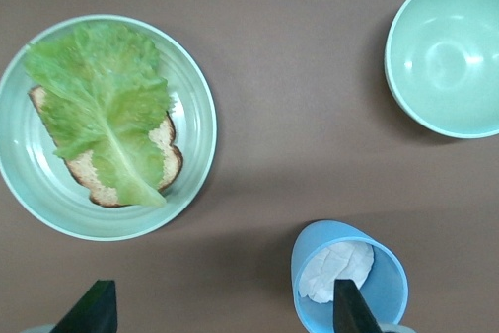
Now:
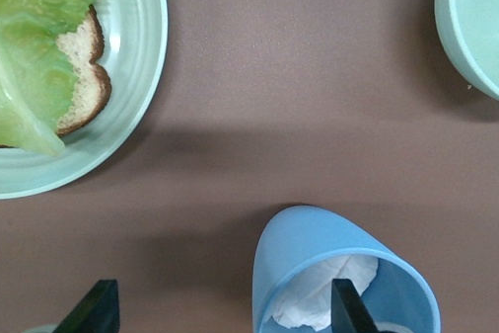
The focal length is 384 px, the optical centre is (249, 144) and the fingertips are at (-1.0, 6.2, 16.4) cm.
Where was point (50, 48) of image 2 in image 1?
[146, 141]
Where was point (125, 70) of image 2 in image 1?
[190, 146]
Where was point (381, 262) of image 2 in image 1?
[374, 251]
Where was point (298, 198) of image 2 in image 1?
[316, 215]
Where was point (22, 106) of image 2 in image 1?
[139, 179]
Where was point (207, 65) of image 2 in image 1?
[243, 134]
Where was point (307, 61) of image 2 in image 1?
[308, 121]
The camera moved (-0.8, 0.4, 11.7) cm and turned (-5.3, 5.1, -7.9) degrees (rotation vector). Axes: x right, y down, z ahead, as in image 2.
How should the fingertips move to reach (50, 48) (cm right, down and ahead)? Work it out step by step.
Same point in image 1: (146, 141)
Lens distortion: small
Corrected for the turn = (146, 141) rotated by (5.3, -5.1, 7.9) degrees = (112, 88)
Shift in x = 112 - 50 = 62 px
Pixels from centre = 112 - 249 = -137 px
Depth = (focal length × move right - pixels from centre × move ahead) / shift = (384 × (-0.8) - (-137) × 11.7) / 62 = (-307.2 - (-1602.9)) / 62 = 1295.7 / 62 = 20.9 cm
Right of the camera = (x - centre x) × depth / focal length = (50 - 249) × 20.9 / 384 = -10.8 cm
Down from the camera = (y - centre y) × depth / focal length = (48 - 144) × 20.9 / 384 = -5.2 cm
From the fingertips = (right, down, depth) - fingertips = (-10.8, -5.2, 20.9) - (-1.0, 6.2, 16.4) = (-9.8, -11.4, 4.5) cm
Between the fingers? no
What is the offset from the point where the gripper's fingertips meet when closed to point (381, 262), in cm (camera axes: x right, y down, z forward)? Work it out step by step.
Same point in image 1: (374, 251)
Lens distortion: small
Corrected for the turn = (374, 251) rotated by (5.3, -5.1, 7.9) degrees = (322, 225)
Shift in x = 322 - 381 = -59 px
Pixels from centre = 322 - 249 = 73 px
Depth = (focal length × move right - pixels from centre × move ahead) / shift = (384 × (-0.8) - 73 × 11.7) / (-59) = (-307.2 - 854.1) / (-59) = -1161.3 / (-59) = 19.7 cm
Right of the camera = (x - centre x) × depth / focal length = (381 - 249) × 19.7 / 384 = 6.8 cm
Down from the camera = (y - centre y) × depth / focal length = (262 - 144) × 19.7 / 384 = 6.1 cm
From the fingertips = (right, down, depth) - fingertips = (6.8, 6.1, 19.7) - (-1.0, 6.2, 16.4) = (7.8, -0.1, 3.3) cm
Between the fingers? no
